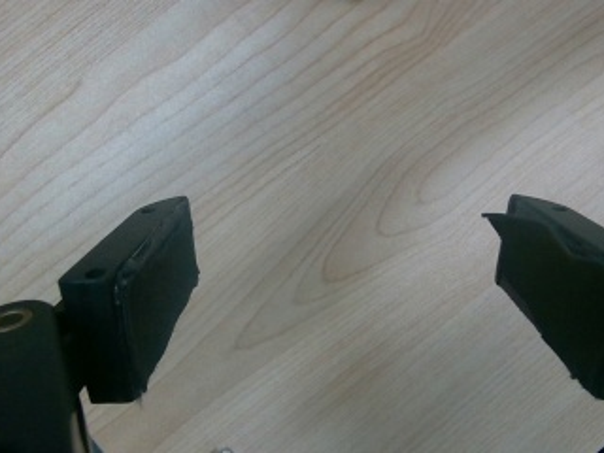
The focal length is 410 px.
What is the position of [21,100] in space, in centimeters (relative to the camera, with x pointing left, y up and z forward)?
(11.7, 5.3, 17.4)

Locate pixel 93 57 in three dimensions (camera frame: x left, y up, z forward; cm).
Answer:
(8.8, 7.1, 17.4)

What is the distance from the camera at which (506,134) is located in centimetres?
17.2

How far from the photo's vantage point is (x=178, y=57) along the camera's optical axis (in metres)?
0.173

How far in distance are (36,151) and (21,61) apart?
3.9cm

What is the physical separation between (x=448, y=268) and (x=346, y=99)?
0.084m

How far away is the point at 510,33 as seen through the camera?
0.173 metres

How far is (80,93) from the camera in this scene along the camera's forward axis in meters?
0.173

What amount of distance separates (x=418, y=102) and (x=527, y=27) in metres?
0.059

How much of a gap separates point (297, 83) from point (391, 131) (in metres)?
0.045

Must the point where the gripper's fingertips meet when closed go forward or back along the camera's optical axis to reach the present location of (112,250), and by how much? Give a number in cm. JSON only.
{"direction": "back", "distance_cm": 3.1}

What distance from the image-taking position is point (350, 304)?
17.2cm

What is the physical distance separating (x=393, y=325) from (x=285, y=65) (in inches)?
4.70

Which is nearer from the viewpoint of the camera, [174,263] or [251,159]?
[174,263]

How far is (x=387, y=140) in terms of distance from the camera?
17.3cm

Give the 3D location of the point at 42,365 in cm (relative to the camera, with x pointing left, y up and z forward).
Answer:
(3.8, -2.0, 6.0)

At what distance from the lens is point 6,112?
0.174 meters

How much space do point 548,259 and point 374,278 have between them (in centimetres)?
9.3

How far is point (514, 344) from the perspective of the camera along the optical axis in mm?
171

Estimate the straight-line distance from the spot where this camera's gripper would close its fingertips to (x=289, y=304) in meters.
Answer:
0.068

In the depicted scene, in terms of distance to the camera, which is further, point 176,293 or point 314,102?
point 314,102

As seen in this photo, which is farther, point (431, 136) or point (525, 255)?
point (431, 136)

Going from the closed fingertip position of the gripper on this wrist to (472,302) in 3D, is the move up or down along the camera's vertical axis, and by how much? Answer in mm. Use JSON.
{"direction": "down", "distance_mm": 26}

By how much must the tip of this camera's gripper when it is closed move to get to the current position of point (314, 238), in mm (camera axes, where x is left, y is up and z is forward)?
(9, 1, 60)

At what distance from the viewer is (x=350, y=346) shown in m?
0.171
